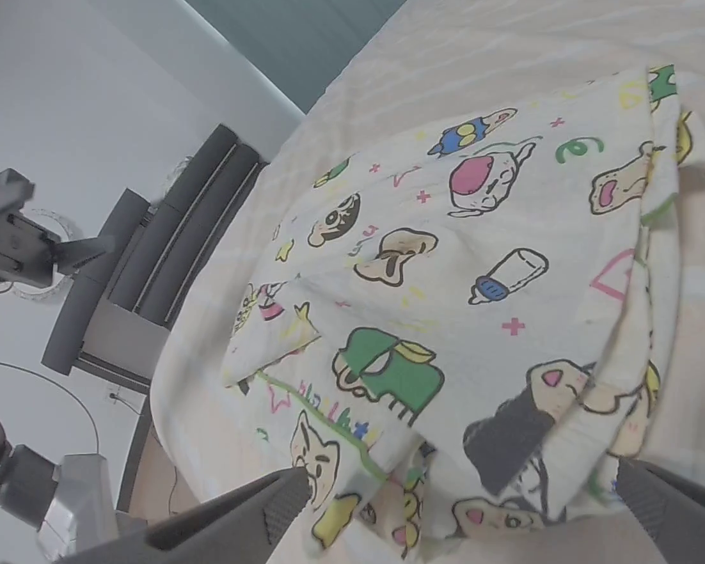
<question>The point at (672, 412) further away than the point at (429, 309)?
1: Yes
2: No</question>
<answer>2</answer>
<question>Report the depth value at the point at (702, 241).
1: 57 millimetres
2: 134 millimetres
3: 37 millimetres
4: 87 millimetres</question>
<answer>4</answer>
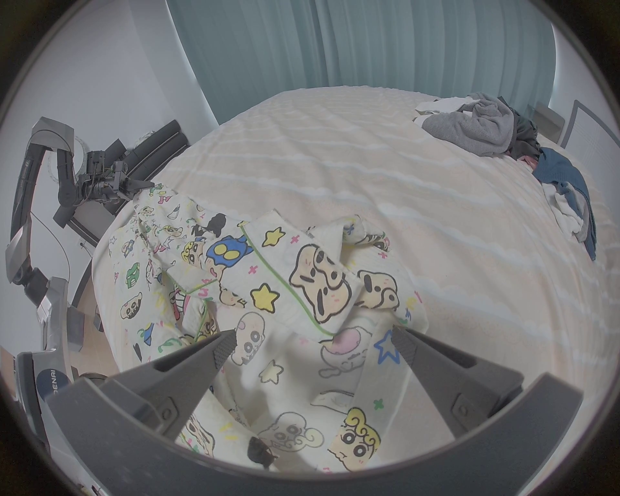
<question>The point at (350, 186) further away than the point at (267, 365)?
1: No
2: Yes</question>
<answer>2</answer>
<question>Report the depth value at the point at (211, 126).
1: 5085 millimetres
2: 2906 millimetres
3: 8899 millimetres
4: 1660 millimetres</question>
<answer>4</answer>
